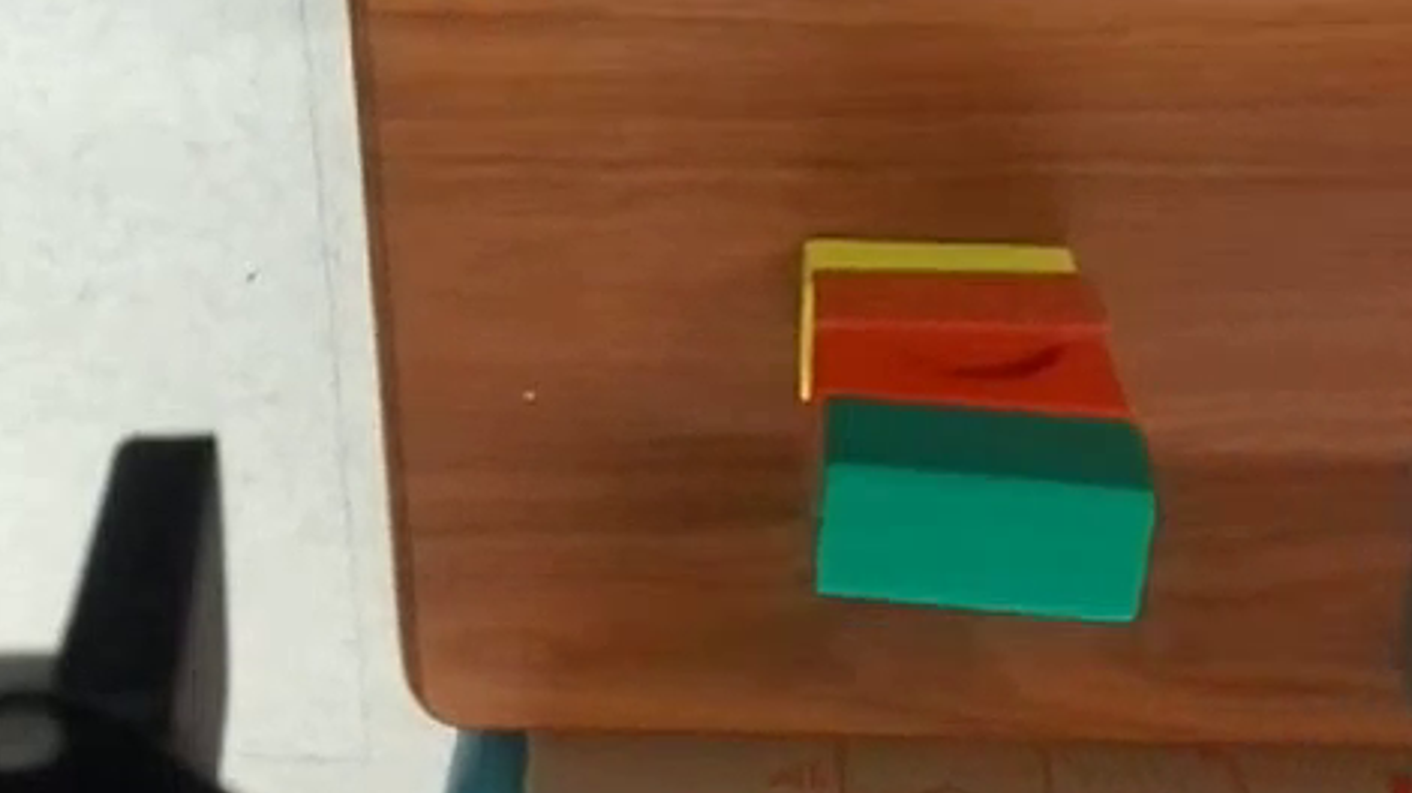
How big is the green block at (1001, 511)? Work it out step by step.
Real size: about 6.4 cm
Endpoints: (819, 495), (1151, 525)
Apparent size = sqrt((1151 - 819)^2 + (525 - 495)^2) = 333 px
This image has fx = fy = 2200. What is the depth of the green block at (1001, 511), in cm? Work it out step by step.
Depth = focal length * real size / apparent size = 2200 * 6.4 / 333 = 42.3 cm
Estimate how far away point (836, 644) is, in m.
0.582
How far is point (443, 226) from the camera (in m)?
0.549
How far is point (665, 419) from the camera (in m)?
0.561
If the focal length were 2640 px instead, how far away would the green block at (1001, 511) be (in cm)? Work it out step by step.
Depth = focal length * real size / apparent size = 2640 * 6.4 / 333 = 50.7 cm
